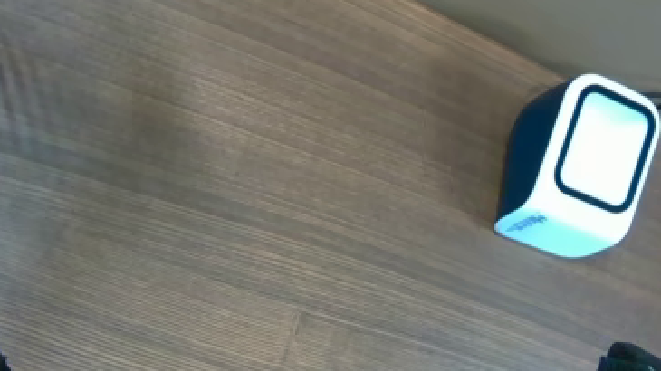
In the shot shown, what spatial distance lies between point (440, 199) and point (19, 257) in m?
0.302

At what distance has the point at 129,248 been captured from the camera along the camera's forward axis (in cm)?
37.5

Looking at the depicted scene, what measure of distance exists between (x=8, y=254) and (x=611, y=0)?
1.532 ft

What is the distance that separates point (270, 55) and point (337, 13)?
73 mm

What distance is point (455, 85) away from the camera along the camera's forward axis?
1.650 ft

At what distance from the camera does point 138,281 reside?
14.66 inches

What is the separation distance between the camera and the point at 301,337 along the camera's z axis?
401 mm

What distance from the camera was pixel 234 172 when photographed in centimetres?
41.3

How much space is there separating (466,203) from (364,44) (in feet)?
0.503

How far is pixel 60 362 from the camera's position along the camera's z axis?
34.5 cm

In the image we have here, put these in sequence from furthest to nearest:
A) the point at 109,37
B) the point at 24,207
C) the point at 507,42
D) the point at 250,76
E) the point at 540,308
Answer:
the point at 507,42 > the point at 540,308 > the point at 250,76 > the point at 109,37 > the point at 24,207

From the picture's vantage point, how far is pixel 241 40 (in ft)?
1.452

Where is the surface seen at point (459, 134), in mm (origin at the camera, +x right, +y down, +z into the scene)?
(106, -42, 491)

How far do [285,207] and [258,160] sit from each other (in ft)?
0.129

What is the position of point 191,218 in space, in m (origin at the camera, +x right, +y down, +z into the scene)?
(-0.095, 0.022, 0.395)

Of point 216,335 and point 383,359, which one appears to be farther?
point 383,359

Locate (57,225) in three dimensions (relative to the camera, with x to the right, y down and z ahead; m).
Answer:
(-0.172, 0.025, 0.363)

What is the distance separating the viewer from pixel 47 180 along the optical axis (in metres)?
0.368

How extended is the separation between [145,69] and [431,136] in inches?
9.00

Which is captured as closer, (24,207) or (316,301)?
(24,207)

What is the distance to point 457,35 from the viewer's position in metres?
0.518

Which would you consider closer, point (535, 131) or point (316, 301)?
point (316, 301)

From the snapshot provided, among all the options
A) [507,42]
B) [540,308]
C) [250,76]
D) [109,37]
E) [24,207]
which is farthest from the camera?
[507,42]
